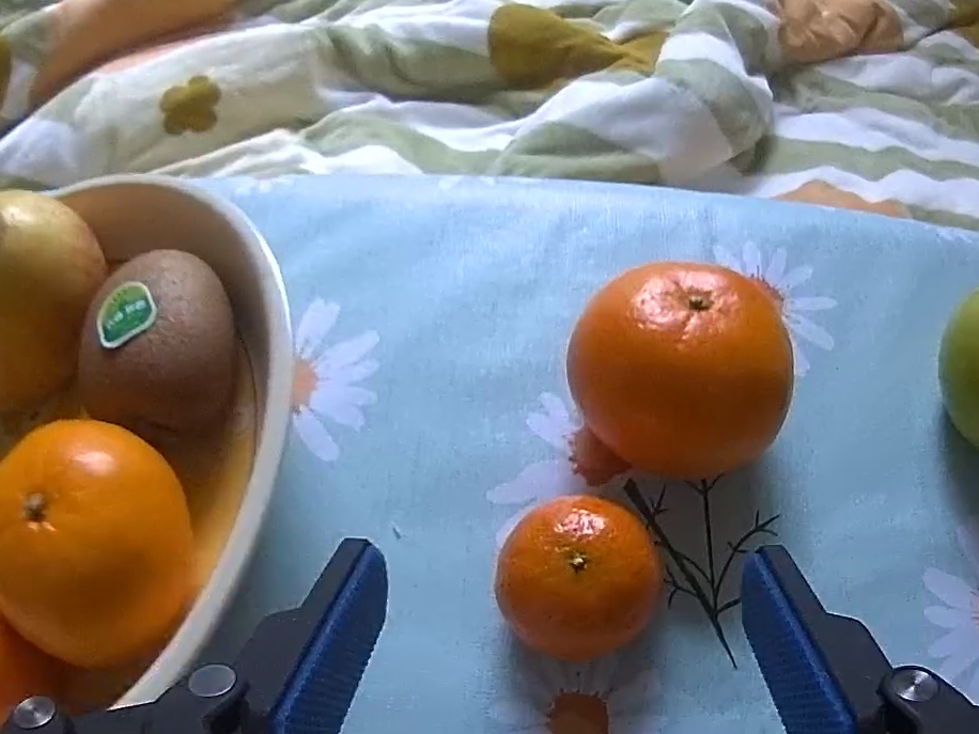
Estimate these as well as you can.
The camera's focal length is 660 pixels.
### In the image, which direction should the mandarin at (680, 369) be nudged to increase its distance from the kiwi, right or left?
right

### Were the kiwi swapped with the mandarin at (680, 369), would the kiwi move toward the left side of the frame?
no

